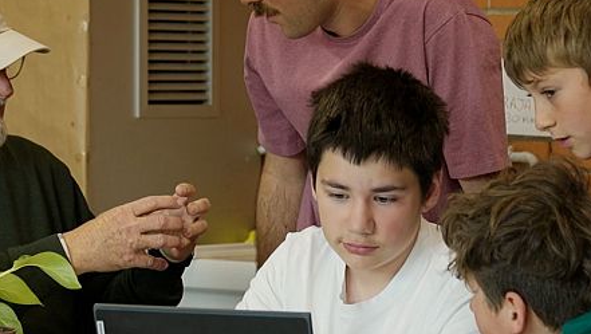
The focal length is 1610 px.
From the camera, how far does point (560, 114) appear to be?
7.19 ft

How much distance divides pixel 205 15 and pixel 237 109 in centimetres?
29

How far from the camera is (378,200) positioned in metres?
2.30

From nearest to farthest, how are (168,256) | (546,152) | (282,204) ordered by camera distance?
1. (168,256)
2. (282,204)
3. (546,152)

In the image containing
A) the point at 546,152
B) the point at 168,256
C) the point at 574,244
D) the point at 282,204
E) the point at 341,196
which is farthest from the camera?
the point at 546,152

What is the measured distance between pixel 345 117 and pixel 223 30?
7.22 ft

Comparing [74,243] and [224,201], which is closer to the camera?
[74,243]

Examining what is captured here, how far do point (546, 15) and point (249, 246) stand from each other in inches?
93.2

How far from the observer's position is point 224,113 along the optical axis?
14.8ft

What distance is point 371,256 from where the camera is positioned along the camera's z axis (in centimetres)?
229

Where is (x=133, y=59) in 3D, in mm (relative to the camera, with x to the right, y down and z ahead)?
(-431, -285, 4282)

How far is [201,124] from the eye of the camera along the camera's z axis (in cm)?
447

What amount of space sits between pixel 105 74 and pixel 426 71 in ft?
4.99

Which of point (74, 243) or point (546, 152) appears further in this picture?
point (546, 152)

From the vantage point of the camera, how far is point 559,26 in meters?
2.17

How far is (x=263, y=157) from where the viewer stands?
461 centimetres

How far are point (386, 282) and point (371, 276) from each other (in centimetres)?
3

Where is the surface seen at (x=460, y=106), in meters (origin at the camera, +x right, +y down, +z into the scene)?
(0.29, -0.11, 2.87)

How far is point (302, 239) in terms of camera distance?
247 cm

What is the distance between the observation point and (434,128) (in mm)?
2360

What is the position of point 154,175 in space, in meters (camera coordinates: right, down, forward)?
(-0.38, 0.02, 4.36)

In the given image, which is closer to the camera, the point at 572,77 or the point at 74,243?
the point at 572,77

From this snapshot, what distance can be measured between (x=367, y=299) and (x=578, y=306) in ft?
1.50
